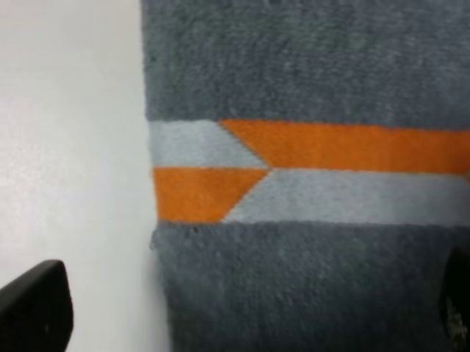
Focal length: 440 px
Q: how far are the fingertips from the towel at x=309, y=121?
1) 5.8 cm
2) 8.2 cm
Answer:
1
